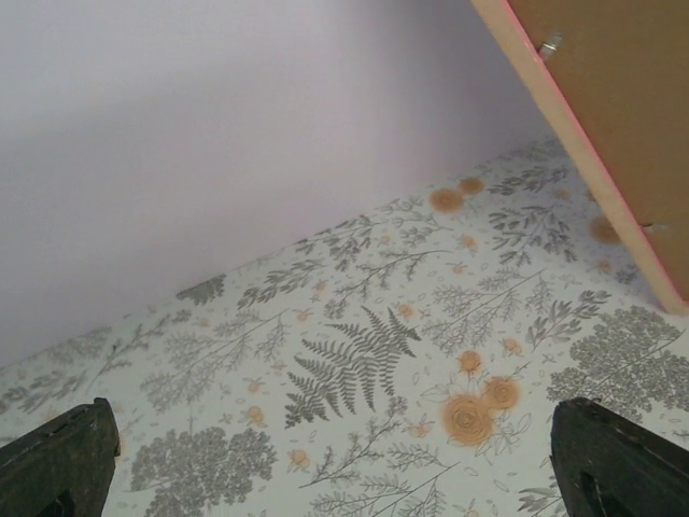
> So how much further back is the point at x=594, y=206 than the point at x=185, y=447, then (mm)?
141
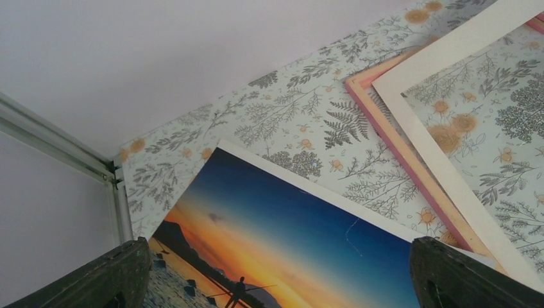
> So how much further back is the point at x=285, y=55 than the point at x=204, y=195, then (mm)?
78
